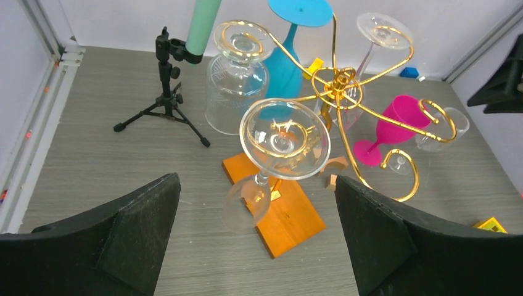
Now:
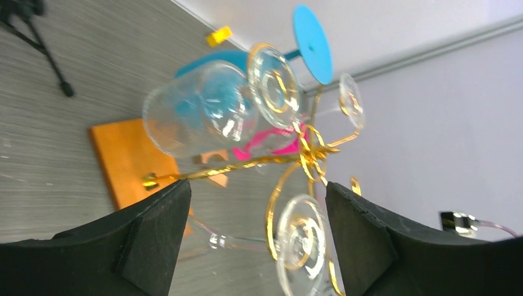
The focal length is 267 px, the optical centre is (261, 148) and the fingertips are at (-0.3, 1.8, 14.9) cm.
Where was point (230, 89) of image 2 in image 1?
[227, 67]
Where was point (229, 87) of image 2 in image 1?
[224, 66]
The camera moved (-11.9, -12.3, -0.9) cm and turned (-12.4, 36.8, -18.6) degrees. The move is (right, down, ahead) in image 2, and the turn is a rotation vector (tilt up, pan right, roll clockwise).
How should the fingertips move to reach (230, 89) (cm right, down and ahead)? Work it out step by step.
In image 1: (227, 67)
Lens distortion: small
Corrected for the turn = (227, 67) rotated by (12.4, -36.8, 18.6) degrees = (48, -93)
Shift in x = 48 - 230 = -182 px
Pixels from centre = 48 - 261 = -213 px
Depth = (focal length × move right - pixels from centre × move ahead) / shift = (267 × (-11.9) - (-213) × (-0.9)) / (-182) = (-3177.3 - 191.7) / (-182) = -3369 / (-182) = 18.5 cm
Right of the camera = (x - centre x) × depth / focal length = (230 - 261) × 18.5 / 267 = -2.1 cm
Down from the camera = (y - centre y) × depth / focal length = (89 - 148) × 18.5 / 267 = -4.1 cm
From the fingertips = (right, down, depth) - fingertips = (-2.1, -4.1, 18.5) - (-0.3, 1.8, 14.9) = (-1.8, -5.9, 3.6) cm
Is that point where the fingertips would close? no
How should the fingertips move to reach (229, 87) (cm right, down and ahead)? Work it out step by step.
In image 1: (224, 66)
Lens distortion: small
Corrected for the turn = (224, 66) rotated by (12.4, -36.8, 18.6) degrees = (43, -98)
Shift in x = 43 - 229 = -186 px
Pixels from centre = 43 - 261 = -218 px
Depth = (focal length × move right - pixels from centre × move ahead) / shift = (267 × (-11.9) - (-218) × (-0.9)) / (-186) = (-3177.3 - 196.2) / (-186) = -3373.5 / (-186) = 18.1 cm
Right of the camera = (x - centre x) × depth / focal length = (229 - 261) × 18.1 / 267 = -2.2 cm
Down from the camera = (y - centre y) × depth / focal length = (87 - 148) × 18.1 / 267 = -4.1 cm
From the fingertips = (right, down, depth) - fingertips = (-2.2, -4.1, 18.1) - (-0.3, 1.8, 14.9) = (-1.9, -5.9, 3.2) cm
Is that point where the fingertips would close? no
